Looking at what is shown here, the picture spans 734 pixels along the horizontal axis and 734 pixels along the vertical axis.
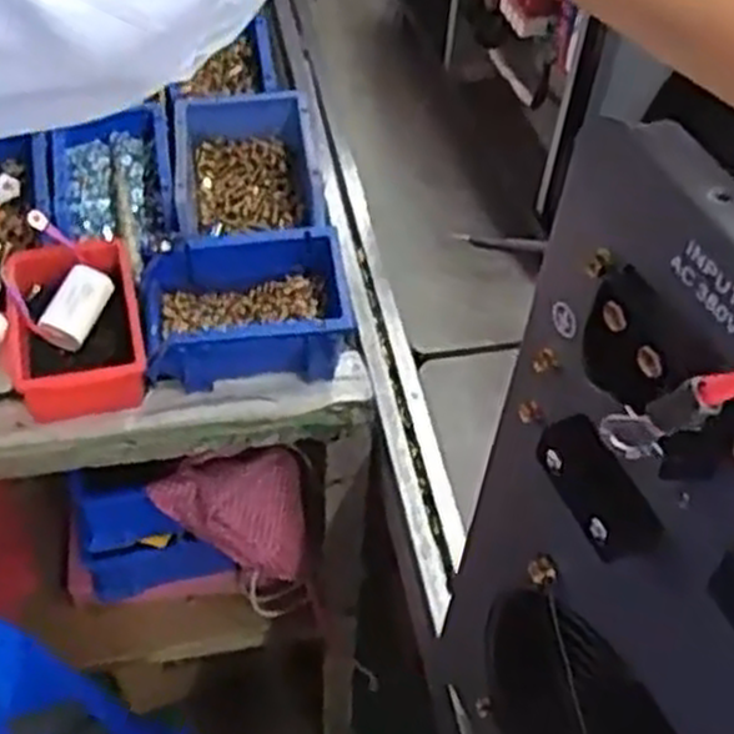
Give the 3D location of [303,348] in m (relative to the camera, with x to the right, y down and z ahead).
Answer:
(-0.048, -0.014, 0.754)

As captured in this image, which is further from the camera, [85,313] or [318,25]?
[318,25]

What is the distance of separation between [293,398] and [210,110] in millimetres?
309

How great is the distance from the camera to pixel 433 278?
924 mm

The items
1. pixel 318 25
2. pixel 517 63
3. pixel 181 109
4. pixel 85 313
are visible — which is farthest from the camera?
pixel 318 25

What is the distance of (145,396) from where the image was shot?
0.757 m

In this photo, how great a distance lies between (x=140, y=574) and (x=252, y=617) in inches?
5.39

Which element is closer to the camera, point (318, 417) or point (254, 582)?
point (318, 417)

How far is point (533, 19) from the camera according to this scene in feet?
2.765

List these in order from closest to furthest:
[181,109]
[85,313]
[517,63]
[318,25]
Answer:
[85,313]
[181,109]
[517,63]
[318,25]

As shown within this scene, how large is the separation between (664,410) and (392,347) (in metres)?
0.629

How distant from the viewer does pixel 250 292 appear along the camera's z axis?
80.7 cm

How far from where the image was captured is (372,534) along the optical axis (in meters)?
0.867

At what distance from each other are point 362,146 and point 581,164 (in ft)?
2.420

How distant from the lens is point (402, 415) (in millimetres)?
814

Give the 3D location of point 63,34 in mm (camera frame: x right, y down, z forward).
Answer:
(-75, -82, 241)

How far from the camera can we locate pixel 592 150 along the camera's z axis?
1.049 feet

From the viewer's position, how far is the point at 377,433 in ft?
2.594

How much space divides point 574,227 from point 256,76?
2.277 ft

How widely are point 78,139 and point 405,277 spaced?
324 mm

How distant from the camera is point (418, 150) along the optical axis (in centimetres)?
100.7

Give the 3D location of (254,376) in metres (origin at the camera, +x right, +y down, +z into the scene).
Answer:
(-0.089, 0.008, 0.778)

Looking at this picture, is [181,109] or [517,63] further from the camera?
[517,63]
